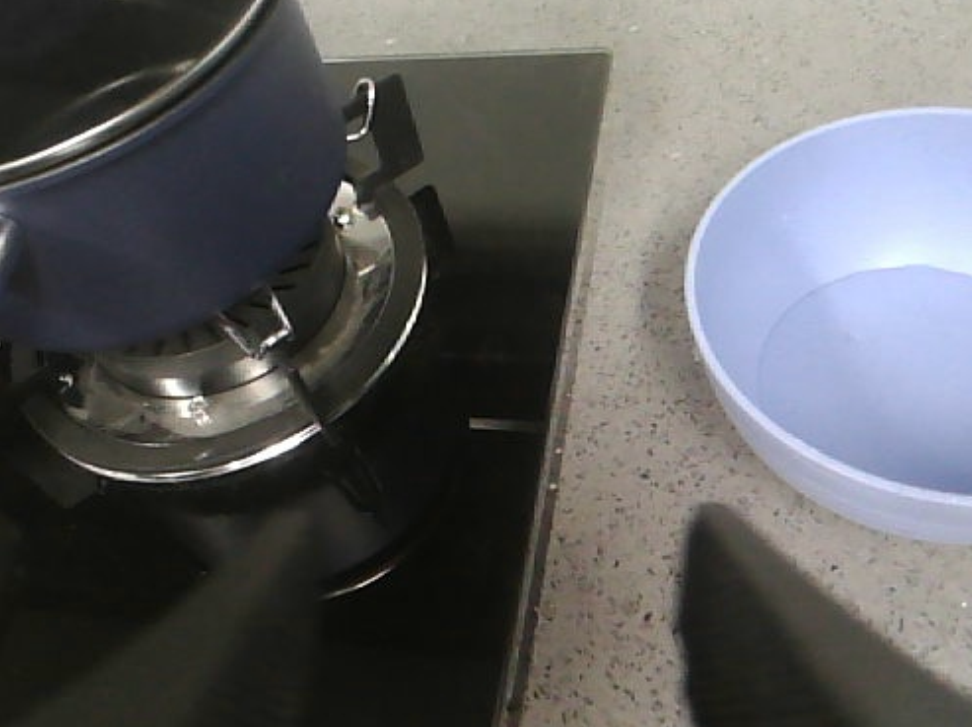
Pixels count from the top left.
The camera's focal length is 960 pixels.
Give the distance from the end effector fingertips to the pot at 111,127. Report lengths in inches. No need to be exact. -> 8
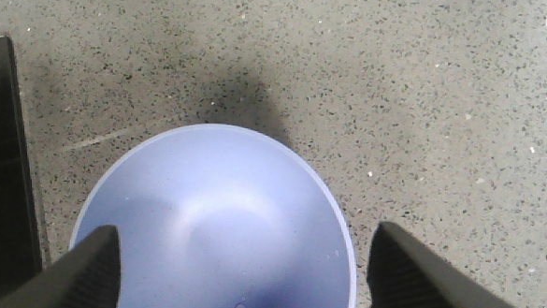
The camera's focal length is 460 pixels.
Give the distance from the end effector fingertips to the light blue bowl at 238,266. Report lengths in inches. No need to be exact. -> 7
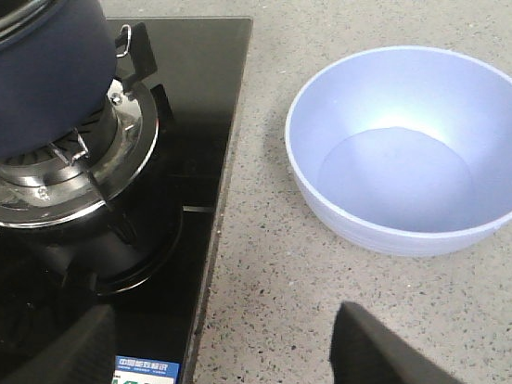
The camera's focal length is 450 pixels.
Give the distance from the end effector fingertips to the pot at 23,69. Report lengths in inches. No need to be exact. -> 9
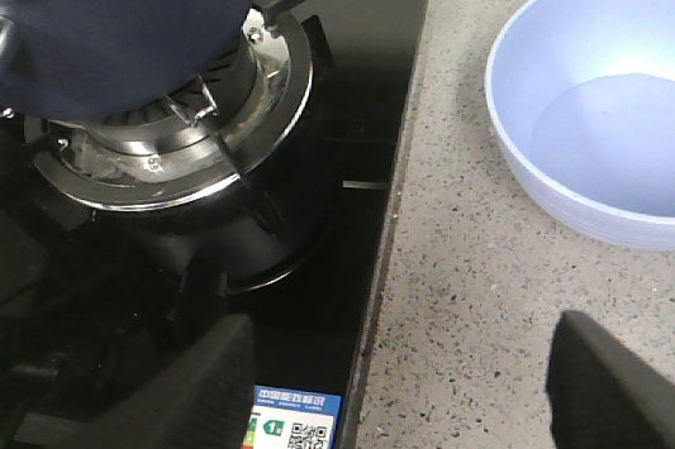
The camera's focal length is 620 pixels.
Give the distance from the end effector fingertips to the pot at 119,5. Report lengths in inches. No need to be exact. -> 9
